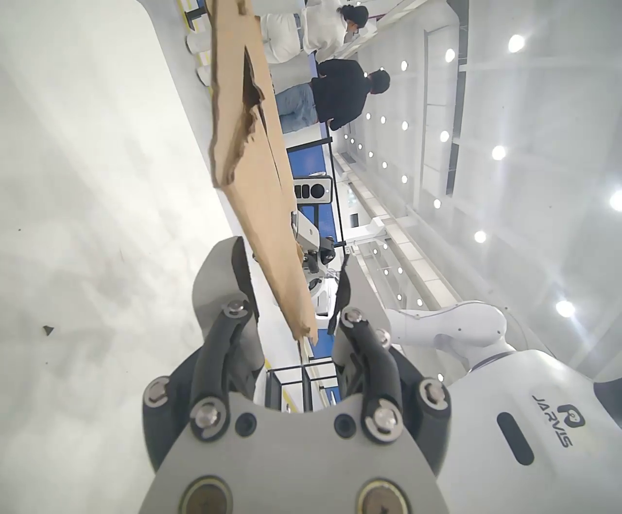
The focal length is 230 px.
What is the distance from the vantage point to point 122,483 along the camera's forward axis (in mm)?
192

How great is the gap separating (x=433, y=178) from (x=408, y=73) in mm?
2011

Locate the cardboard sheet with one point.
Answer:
(252, 160)

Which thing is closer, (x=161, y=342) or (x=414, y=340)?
(x=161, y=342)

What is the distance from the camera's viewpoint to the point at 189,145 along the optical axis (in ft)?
1.522

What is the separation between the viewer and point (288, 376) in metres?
2.757

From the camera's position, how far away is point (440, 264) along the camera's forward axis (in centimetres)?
461.4

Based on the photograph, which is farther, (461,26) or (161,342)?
(461,26)

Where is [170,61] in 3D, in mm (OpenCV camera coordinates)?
(-971, -1526, 1672)

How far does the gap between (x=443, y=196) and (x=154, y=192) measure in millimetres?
4971

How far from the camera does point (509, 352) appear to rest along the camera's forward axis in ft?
1.380

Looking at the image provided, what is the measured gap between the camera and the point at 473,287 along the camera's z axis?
155.00 inches

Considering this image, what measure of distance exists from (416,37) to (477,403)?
5577 millimetres

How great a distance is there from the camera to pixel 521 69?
2.401 metres

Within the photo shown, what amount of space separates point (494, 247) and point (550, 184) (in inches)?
46.20

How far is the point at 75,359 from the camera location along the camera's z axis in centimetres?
18.2

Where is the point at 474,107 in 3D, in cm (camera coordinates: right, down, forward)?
(255.0, -221.1, 315.8)

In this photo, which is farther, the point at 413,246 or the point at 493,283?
the point at 413,246
